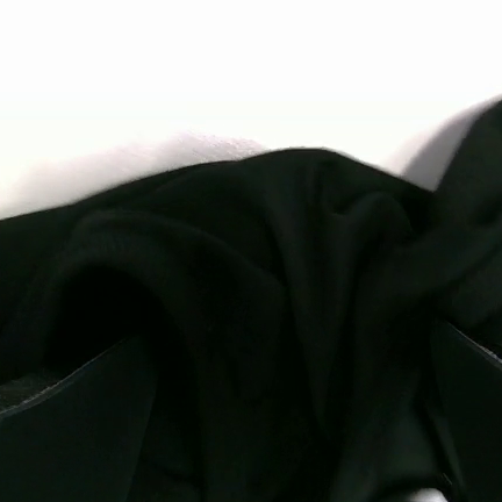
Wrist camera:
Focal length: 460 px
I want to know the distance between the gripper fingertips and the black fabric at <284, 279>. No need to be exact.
~1 inch.
